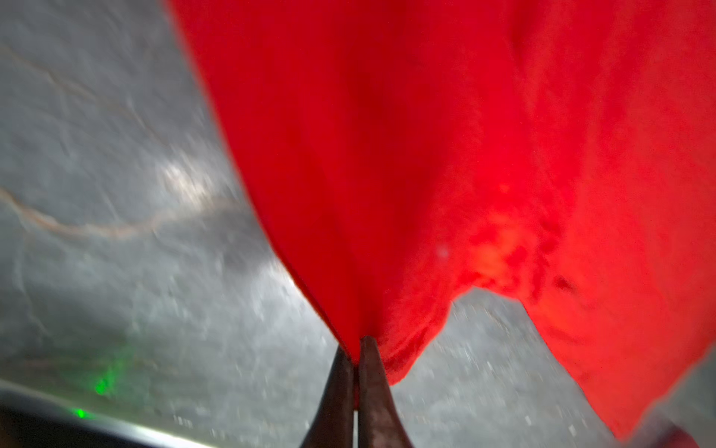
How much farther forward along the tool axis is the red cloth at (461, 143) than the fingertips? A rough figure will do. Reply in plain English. The fingertips would draw even with the red cloth at (461, 143) after a forward move of 6 centimetres.
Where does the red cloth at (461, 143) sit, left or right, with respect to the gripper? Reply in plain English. Measured against the claw, the red cloth at (461, 143) lies right.
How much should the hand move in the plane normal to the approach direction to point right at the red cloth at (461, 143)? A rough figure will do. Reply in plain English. To line the gripper up with the red cloth at (461, 143) in its own frame, it should move 5 centimetres right and 6 centimetres up.
